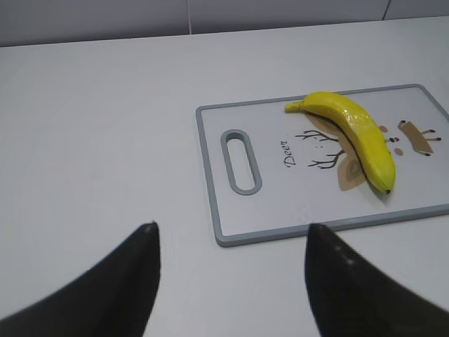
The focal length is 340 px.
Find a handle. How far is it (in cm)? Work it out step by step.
Location: (229, 135)
Edges: (226, 166), (255, 158)
Size in pixels = sqrt((255 - 226)^2 + (166 - 158)^2) = 30 px
Real size: about 4.0 cm
Depth = focal length * real size / size in pixels = 340 * 4.0 / 30 = 45.3 cm
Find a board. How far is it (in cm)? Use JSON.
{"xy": [307, 175], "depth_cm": 42.8}
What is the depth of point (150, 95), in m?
0.541
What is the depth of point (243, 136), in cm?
47.3
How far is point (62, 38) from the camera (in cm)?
65.3
